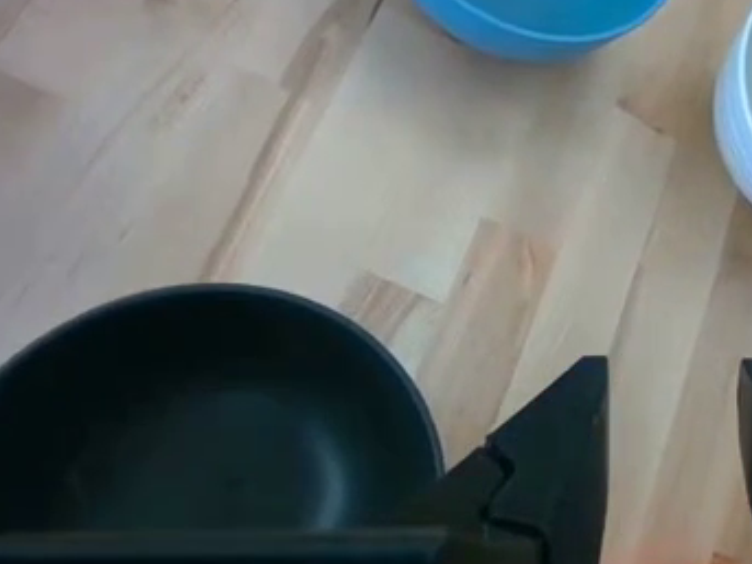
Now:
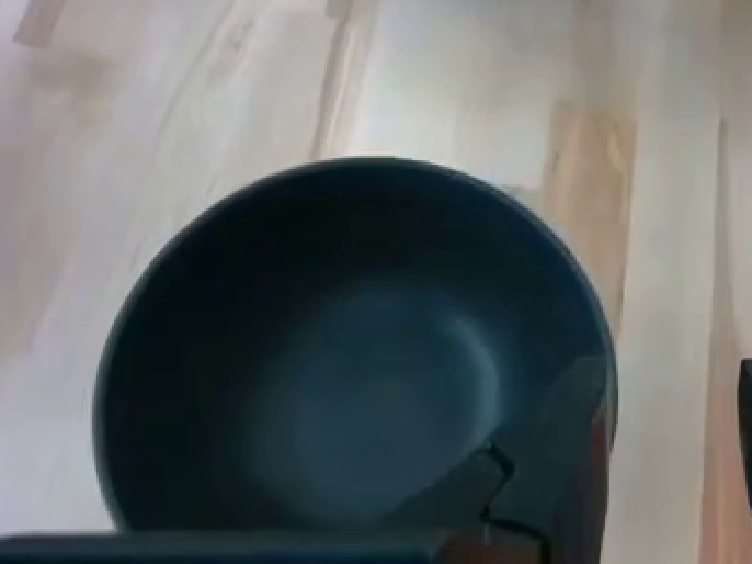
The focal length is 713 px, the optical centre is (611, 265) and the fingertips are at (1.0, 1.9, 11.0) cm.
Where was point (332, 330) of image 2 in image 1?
[193, 420]
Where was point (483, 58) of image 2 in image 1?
[426, 153]
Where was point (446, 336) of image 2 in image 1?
[302, 449]
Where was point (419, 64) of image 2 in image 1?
[361, 151]
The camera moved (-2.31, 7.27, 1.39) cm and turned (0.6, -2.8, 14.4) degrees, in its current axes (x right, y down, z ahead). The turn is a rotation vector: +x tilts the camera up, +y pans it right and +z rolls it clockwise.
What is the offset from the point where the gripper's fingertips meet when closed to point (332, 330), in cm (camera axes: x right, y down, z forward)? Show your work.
In image 1: (193, 420)
Lens distortion: small
Corrected for the turn = (193, 420) rotated by (-0.6, 2.8, -14.4) degrees = (288, 516)
Parallax in y = 516 - 330 = 186 px
Pixels from centre = 516 - 265 = 251 px
Depth = (focal length * move down - pixels from centre * move ahead) / parallax = (713 * 7.27 - 251 * 1.39) / 186 = (5183.51 - 348.89) / 186 = 4834.62 / 186 = 26.0 cm
Right of the camera = (x - centre x) * depth / focal length = (332 - 611) * 26.0 / 713 = -10.2 cm
Down from the camera = (y - centre y) * depth / focal length = (330 - 265) * 26.0 / 713 = 2.4 cm
Offset = (right, down, depth) - fingertips = (-10.2, 2.4, 26.0) - (1.0, 1.9, 11.0) = (-11.2, 0.5, 15.0) cm
Is that point where the fingertips would close? no
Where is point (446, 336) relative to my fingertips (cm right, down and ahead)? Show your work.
In image 1: (302, 449)
Lens distortion: small
Corrected for the turn = (302, 449) rotated by (-0.6, 2.8, -14.4) degrees = (396, 519)
Parallax in y = 519 - 336 = 183 px
Pixels from centre = 519 - 265 = 254 px
Depth = (focal length * move down - pixels from centre * move ahead) / parallax = (713 * 7.27 - 254 * 1.39) / 183 = (5183.51 - 353.06) / 183 = 4830.45 / 183 = 26.4 cm
Right of the camera = (x - centre x) * depth / focal length = (446 - 611) * 26.4 / 713 = -6.1 cm
Down from the camera = (y - centre y) * depth / focal length = (336 - 265) * 26.4 / 713 = 2.6 cm
Offset = (right, down, depth) - fingertips = (-6.1, 2.6, 26.4) - (1.0, 1.9, 11.0) = (-7.1, 0.7, 15.4) cm
Is that point where the fingertips would close? no
